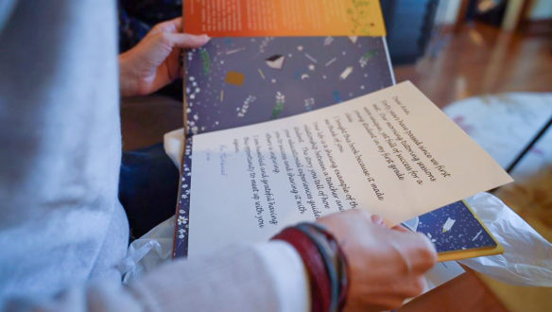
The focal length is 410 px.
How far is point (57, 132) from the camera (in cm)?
23.9
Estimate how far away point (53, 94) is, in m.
0.23
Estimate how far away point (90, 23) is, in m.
0.23
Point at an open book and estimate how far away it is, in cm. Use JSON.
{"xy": [339, 173], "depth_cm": 36.7}
